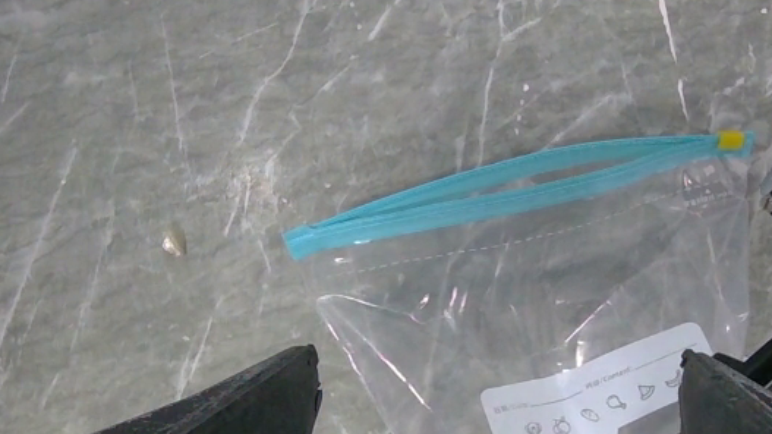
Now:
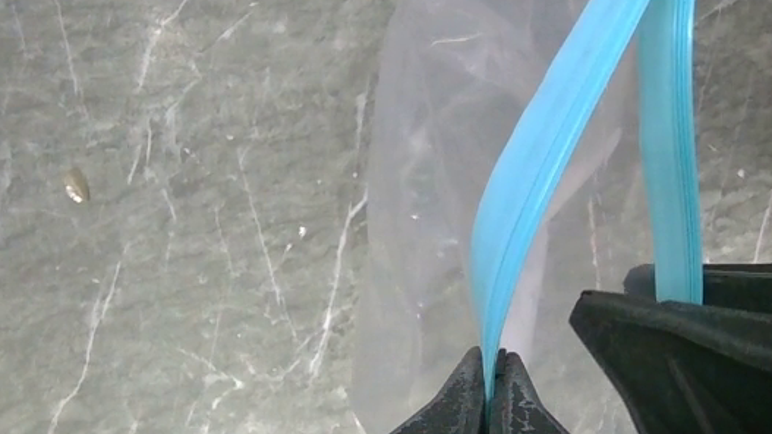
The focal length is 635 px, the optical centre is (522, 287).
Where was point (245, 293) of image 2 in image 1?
[340, 348]
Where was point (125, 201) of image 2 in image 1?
[220, 254]
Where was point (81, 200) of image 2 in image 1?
[178, 254]
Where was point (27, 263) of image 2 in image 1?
[119, 321]
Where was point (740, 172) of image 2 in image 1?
out of view
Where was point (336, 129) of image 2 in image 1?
[435, 172]
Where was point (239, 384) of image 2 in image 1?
out of view
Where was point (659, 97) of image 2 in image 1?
moved
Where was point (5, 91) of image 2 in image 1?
[114, 152]
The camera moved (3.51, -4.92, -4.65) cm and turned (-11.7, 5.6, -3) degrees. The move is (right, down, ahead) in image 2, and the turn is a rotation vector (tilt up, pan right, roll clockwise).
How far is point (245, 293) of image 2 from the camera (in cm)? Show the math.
Match in image 1: (340, 348)
Lens distortion: small
Without the rotation = (340, 348) rotated by (11.7, -5.6, 3) degrees = (270, 206)
Parallax in y = 206 - 293 = -87 px
Pixels from centre = 206 - 287 = -81 px
Depth = (focal length * move down - pixels from centre * move ahead) / parallax = (635 * (-4.92) - (-81) * (-4.65)) / (-87) = (-3124.2 - 376.65) / (-87) = -3500.85 / (-87) = 40.2 cm
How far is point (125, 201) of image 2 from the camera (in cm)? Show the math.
Match in image 1: (220, 254)
Lens distortion: small
Without the rotation = (220, 254) rotated by (11.7, -5.6, 3) degrees = (133, 96)
Parallax in y = 96 - 201 = -105 px
Pixels from centre = 96 - 287 = -191 px
Depth = (focal length * move down - pixels from centre * move ahead) / parallax = (635 * (-4.92) - (-191) * (-4.65)) / (-105) = (-3124.2 - 888.15) / (-105) = -4012.35 / (-105) = 38.2 cm
